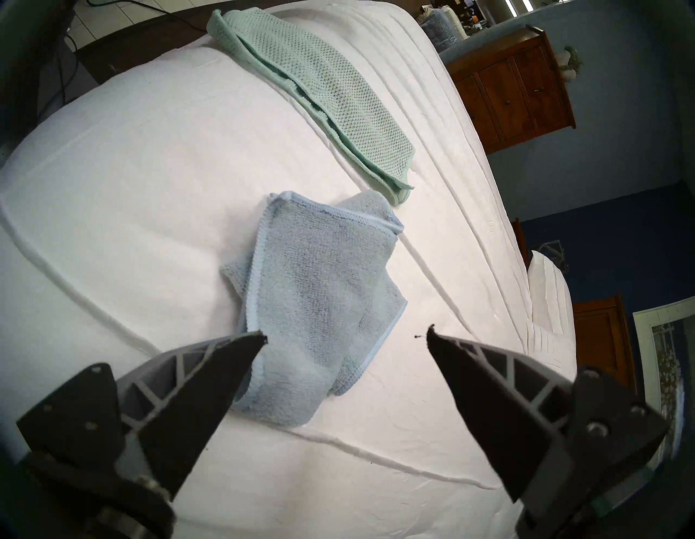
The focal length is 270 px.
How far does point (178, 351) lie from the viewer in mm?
80

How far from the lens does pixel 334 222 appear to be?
0.576ft

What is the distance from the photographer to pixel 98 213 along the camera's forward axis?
0.353 ft

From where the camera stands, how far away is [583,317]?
1.544 m

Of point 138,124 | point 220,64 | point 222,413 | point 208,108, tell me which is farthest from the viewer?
point 220,64

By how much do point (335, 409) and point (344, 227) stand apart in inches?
4.99

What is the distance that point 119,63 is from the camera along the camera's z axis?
0.702 meters

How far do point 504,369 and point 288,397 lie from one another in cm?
10.3

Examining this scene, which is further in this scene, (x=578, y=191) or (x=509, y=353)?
(x=578, y=191)

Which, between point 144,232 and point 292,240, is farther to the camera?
point 292,240

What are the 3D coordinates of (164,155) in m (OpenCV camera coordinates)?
(-0.102, -0.061, 0.137)

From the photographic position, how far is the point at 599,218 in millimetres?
1998

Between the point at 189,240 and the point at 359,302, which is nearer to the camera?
the point at 189,240

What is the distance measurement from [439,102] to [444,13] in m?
3.763

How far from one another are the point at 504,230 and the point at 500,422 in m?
1.008

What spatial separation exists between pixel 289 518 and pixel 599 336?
6.974 feet

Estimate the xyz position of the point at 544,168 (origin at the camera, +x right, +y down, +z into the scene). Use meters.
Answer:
(1.739, -0.827, 2.052)

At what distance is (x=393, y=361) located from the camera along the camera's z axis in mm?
240

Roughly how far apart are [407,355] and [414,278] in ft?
0.294

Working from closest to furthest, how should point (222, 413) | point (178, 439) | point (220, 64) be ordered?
point (178, 439)
point (222, 413)
point (220, 64)

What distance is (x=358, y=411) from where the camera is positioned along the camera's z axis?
0.634 ft

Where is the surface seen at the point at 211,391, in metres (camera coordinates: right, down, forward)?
(-0.041, 0.039, 0.076)

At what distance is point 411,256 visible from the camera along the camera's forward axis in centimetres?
31.0
